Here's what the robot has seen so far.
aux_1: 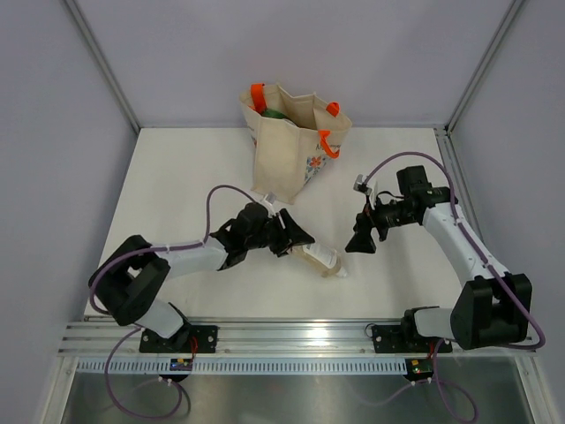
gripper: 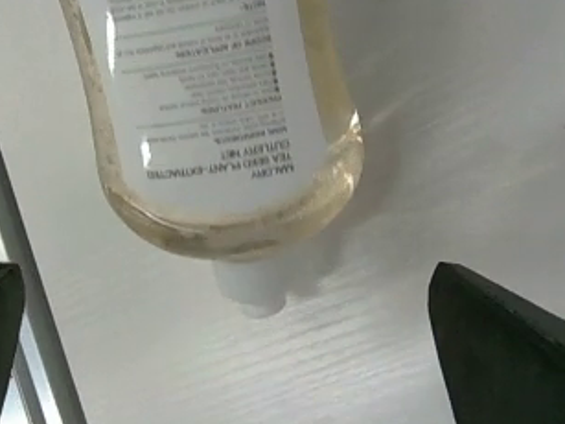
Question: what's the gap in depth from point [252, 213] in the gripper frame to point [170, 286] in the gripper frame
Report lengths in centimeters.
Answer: 12 cm

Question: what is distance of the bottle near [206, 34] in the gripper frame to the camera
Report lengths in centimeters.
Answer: 20 cm

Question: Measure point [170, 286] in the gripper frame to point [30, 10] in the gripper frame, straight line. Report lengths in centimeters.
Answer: 16 cm

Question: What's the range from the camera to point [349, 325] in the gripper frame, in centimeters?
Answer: 29 cm

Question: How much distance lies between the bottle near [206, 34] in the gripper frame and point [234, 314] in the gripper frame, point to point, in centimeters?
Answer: 15 cm

